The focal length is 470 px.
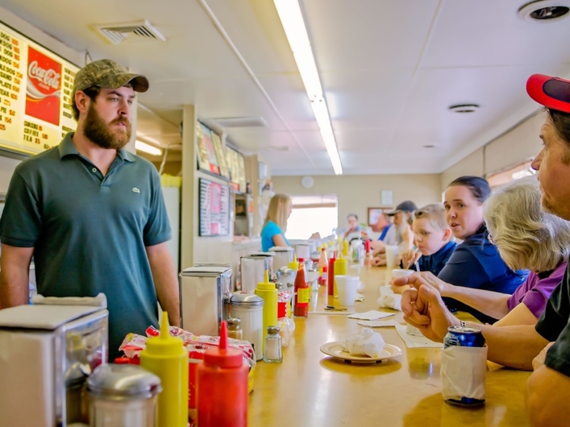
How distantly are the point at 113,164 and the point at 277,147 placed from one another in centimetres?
645

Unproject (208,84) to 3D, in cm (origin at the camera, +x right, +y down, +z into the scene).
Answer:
(-76, -128, 463)

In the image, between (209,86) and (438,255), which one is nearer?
(438,255)

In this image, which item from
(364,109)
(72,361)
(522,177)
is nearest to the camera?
(72,361)

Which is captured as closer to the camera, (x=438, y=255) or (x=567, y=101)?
(x=567, y=101)

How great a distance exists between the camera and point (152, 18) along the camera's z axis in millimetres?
3136

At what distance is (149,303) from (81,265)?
35 centimetres

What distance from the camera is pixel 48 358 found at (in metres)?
0.64

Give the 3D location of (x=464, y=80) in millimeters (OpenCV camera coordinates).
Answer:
(1736, -1282, 4574)

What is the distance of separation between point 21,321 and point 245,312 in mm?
778

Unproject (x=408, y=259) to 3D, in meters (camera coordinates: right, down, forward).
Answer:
(1.14, 0.42, 4.35)

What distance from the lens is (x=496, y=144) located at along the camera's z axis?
23.5ft

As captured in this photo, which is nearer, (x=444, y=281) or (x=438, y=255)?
(x=444, y=281)

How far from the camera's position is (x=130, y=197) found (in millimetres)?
1990

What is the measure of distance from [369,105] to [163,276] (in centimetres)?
396

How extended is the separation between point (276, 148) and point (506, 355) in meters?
7.24

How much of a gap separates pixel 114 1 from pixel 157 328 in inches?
82.9

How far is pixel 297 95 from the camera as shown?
16.5ft

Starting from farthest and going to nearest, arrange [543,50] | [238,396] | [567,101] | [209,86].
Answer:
[209,86] > [543,50] > [567,101] > [238,396]

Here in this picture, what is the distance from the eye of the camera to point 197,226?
5.64m

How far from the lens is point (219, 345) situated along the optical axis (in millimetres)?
818

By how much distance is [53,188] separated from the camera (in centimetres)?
183

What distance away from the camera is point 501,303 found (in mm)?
2186
